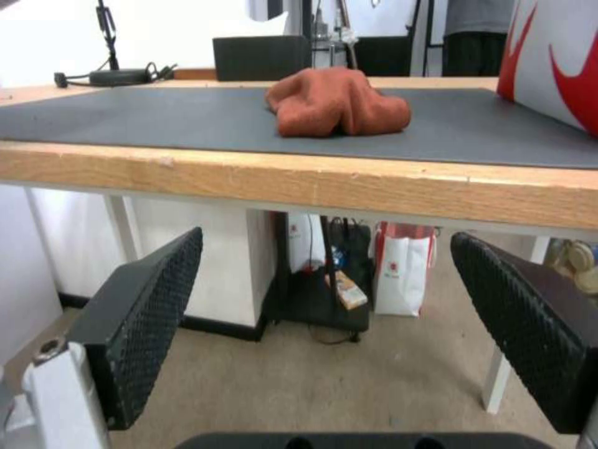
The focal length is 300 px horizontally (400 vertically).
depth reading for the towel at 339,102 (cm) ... 26.8
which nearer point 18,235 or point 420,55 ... point 18,235
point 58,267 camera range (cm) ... 131.3
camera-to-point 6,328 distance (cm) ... 110.7
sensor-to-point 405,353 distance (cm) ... 110.9
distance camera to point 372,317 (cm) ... 125.4
